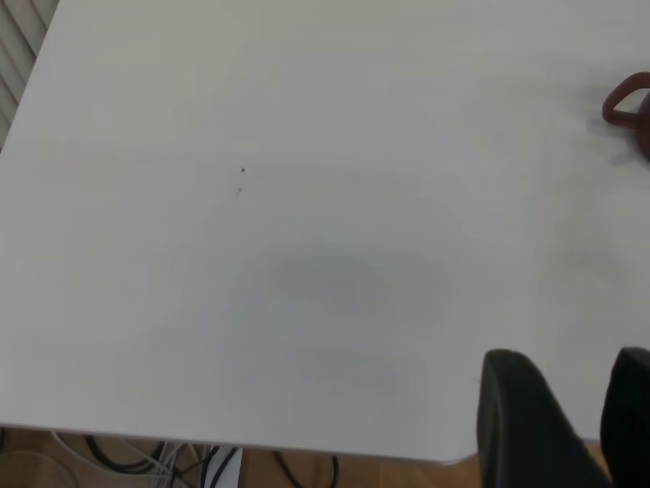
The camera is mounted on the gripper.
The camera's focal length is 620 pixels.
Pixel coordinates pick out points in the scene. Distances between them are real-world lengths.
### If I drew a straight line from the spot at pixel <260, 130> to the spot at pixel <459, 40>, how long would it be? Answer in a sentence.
The distance separating the spot at pixel <260, 130> and the spot at pixel <459, 40> is roughly 0.229 m.

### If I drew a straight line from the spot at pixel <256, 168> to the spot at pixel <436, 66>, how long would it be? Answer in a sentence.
The distance separating the spot at pixel <256, 168> and the spot at pixel <436, 66> is roughly 0.212 m.

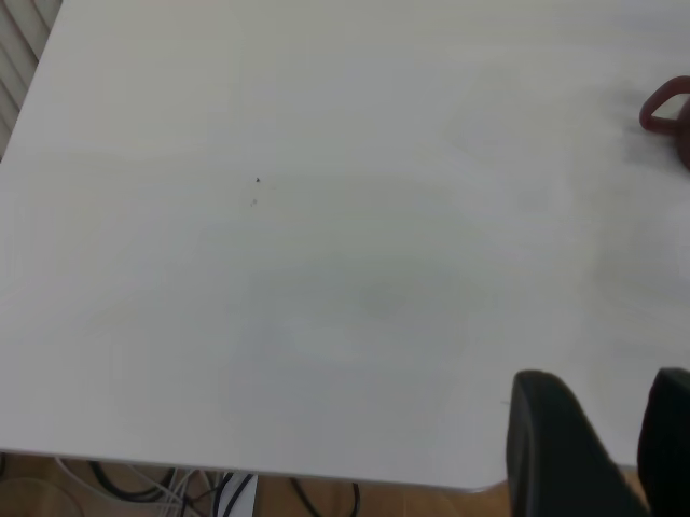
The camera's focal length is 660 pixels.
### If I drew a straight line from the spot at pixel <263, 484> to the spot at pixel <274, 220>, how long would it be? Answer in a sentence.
The distance separating the spot at pixel <263, 484> and the spot at pixel <274, 220> is roughly 0.931 m.

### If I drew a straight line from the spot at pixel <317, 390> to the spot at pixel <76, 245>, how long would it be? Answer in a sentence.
The distance separating the spot at pixel <317, 390> and the spot at pixel <76, 245> is roughly 0.229 m.

